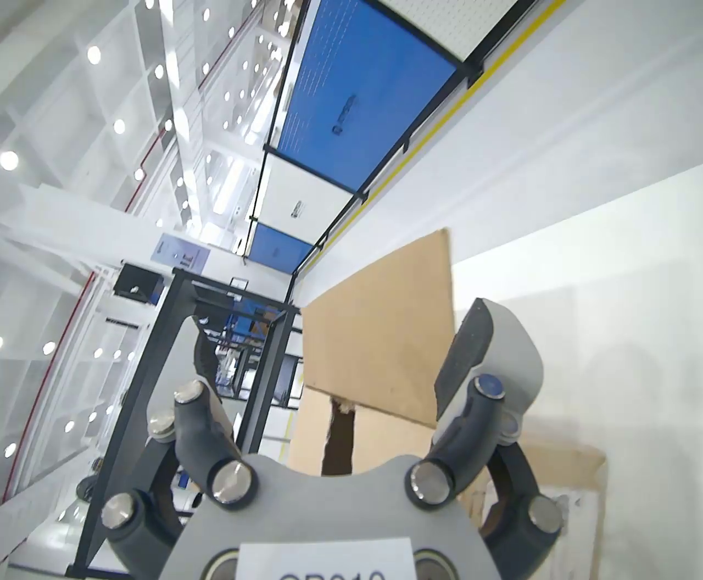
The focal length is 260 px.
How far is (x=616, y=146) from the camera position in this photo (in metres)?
0.795

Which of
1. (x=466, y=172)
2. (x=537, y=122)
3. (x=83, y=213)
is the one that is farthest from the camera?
(x=83, y=213)

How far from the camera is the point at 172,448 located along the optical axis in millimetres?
73

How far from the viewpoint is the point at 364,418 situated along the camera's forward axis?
22.8 centimetres

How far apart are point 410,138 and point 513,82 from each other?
1047 millimetres

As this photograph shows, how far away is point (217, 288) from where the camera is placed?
27.84 inches

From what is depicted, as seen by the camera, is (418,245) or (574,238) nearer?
(418,245)

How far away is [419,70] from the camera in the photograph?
5.850 ft

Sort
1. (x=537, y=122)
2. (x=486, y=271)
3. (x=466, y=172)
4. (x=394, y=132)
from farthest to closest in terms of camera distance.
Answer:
1. (x=394, y=132)
2. (x=466, y=172)
3. (x=537, y=122)
4. (x=486, y=271)

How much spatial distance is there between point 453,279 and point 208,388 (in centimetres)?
40.0

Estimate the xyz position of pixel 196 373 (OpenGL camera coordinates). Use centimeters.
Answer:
(-4.8, -2.7, -8.5)

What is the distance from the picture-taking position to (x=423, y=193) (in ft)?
6.134

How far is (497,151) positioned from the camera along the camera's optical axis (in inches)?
52.06

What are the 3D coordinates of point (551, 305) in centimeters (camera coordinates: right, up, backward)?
(21.4, -1.7, -26.8)

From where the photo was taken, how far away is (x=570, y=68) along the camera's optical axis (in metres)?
1.050

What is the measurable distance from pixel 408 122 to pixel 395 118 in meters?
0.116

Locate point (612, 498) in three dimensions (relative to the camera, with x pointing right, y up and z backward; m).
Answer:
(0.197, -0.154, -0.176)

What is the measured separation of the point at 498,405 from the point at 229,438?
7.2 cm

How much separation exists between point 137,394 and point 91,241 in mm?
3541

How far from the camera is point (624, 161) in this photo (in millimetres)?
763

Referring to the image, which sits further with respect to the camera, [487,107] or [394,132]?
[394,132]

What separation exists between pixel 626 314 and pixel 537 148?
4.086 ft
